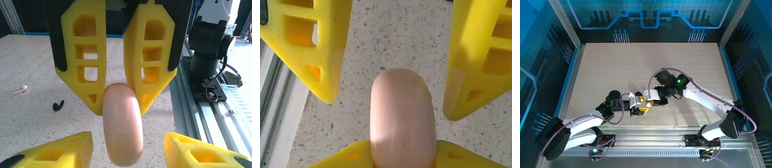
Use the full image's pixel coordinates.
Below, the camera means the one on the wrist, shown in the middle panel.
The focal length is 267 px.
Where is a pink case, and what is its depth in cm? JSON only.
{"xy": [401, 116], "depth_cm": 7.5}
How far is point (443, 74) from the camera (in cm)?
27.0
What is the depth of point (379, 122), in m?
0.076
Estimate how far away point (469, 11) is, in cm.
9.0
